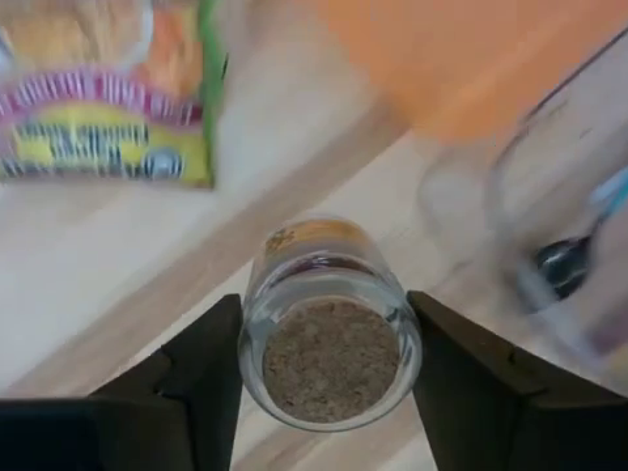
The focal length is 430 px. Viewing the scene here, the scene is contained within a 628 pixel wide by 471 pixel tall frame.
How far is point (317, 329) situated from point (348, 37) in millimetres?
249

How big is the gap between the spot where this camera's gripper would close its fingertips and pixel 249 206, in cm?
18.1

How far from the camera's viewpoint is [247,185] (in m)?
0.279

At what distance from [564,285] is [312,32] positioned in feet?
0.794

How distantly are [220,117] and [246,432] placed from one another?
0.215 metres

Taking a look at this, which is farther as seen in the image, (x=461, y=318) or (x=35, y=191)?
(x=35, y=191)

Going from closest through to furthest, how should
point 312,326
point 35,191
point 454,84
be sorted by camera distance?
1. point 312,326
2. point 35,191
3. point 454,84

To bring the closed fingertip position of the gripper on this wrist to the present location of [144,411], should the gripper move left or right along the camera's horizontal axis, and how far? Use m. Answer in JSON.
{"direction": "left", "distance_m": 0.022}

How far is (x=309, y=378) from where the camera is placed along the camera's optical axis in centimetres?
8.7

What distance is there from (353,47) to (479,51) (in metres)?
0.088

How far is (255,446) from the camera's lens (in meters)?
0.292

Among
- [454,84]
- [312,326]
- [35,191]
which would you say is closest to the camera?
[312,326]

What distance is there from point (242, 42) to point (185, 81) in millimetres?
61

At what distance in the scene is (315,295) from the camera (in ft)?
0.272

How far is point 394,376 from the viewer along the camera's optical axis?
8.9cm

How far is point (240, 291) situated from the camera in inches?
11.13

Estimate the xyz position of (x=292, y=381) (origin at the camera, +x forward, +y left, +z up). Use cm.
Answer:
(8.7, 0.5, -3.0)

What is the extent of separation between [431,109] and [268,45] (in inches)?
4.61

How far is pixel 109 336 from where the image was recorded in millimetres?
272

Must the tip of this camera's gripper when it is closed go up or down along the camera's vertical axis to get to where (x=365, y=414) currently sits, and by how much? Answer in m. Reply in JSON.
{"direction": "down", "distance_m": 0.018}

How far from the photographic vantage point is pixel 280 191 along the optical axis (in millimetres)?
282

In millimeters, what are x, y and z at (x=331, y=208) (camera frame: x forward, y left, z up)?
(288, -11, 18)

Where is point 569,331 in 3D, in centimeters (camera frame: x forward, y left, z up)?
(32.2, -18.9, -7.1)

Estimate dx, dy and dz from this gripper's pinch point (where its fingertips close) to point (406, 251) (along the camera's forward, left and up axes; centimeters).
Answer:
(18.9, -6.0, 0.9)

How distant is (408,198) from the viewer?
0.972ft

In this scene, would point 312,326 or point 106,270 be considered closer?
point 312,326

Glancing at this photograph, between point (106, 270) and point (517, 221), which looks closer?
point (106, 270)
